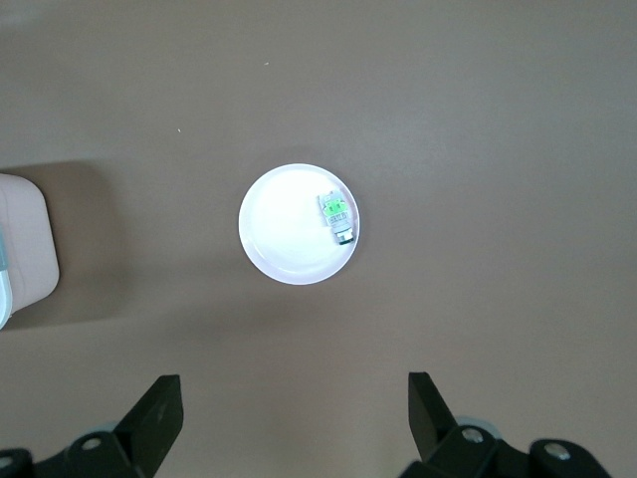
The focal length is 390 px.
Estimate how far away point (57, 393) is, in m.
0.646
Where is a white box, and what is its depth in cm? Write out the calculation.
Position in the image: (30, 279)
Opposite edges: (29, 181), (29, 304)
Size in pixels = 304 - 181 = 123 px
Actual size: about 18.1 cm
Depth = focal length * actual size / size in pixels = 390 * 18.1 / 123 = 57.4 cm
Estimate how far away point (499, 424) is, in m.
0.638
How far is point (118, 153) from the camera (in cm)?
59.5
